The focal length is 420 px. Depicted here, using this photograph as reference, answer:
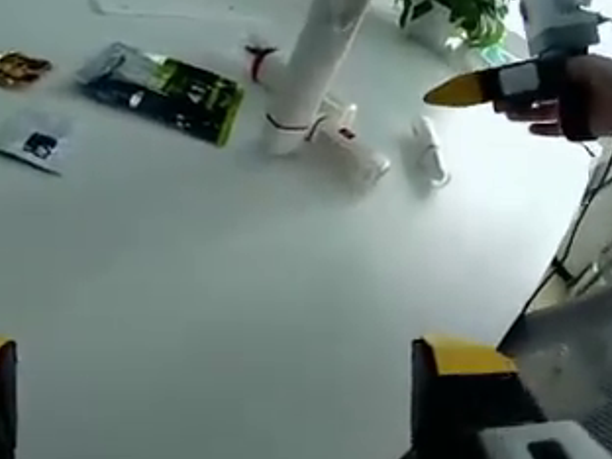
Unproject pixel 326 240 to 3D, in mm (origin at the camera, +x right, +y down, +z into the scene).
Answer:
(17, 9, 333)

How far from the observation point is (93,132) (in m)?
0.29

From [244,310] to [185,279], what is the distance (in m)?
0.04

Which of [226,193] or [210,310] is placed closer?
[210,310]

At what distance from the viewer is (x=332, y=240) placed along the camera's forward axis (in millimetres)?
336

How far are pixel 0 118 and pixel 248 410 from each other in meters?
0.28

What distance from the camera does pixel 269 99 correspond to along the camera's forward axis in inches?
17.61

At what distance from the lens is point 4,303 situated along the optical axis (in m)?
0.18

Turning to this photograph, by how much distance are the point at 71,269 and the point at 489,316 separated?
0.35 metres

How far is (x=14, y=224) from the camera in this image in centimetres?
21.2

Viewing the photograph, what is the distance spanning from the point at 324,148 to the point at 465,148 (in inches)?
12.29

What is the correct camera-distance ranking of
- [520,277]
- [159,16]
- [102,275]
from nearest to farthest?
1. [102,275]
2. [520,277]
3. [159,16]

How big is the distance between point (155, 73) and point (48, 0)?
22.8 cm

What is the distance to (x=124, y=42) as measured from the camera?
40.7cm

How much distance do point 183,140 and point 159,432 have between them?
241 mm

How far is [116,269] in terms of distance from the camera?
9.13 inches

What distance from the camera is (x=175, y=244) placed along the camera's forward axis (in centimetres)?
26.5

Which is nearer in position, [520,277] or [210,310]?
[210,310]

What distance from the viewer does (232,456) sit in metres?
0.19

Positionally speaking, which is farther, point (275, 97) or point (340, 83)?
point (340, 83)

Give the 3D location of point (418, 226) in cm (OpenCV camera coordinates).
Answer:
(11.3, 0.0, 40.3)

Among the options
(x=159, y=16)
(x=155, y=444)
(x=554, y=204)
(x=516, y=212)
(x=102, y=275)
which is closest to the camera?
(x=155, y=444)

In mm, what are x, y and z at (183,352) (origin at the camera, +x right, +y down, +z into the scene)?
(-66, 71, 219)
